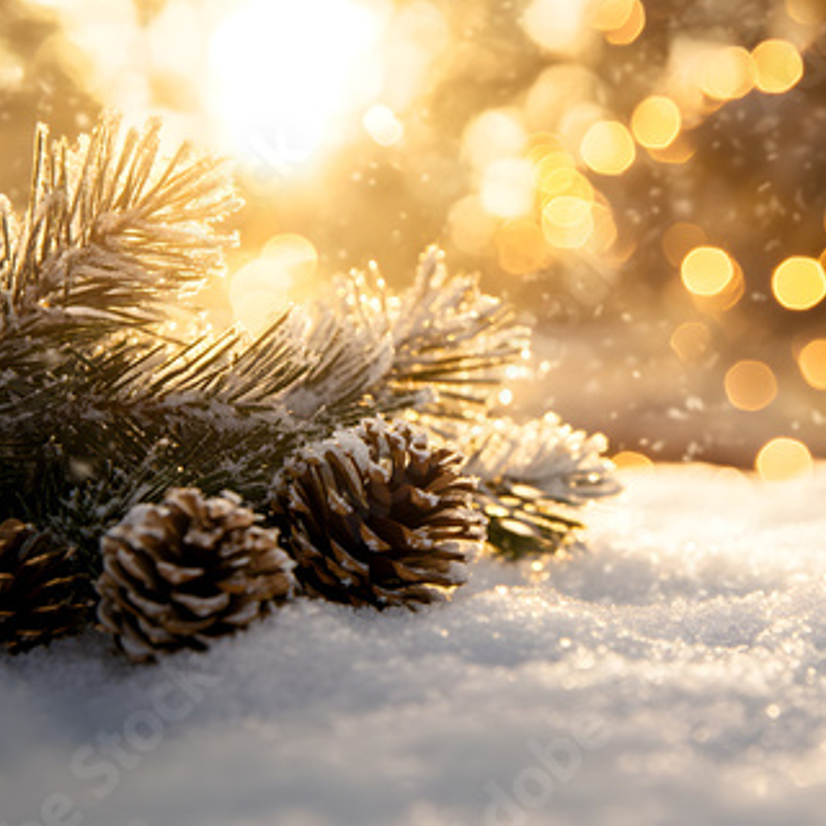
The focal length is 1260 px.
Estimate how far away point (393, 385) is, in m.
0.38
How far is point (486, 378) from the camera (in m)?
0.40
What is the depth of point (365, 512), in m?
0.33
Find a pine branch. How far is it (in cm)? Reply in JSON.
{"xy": [535, 481], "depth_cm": 40.0}
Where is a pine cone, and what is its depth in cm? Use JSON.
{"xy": [378, 517], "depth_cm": 32.6}
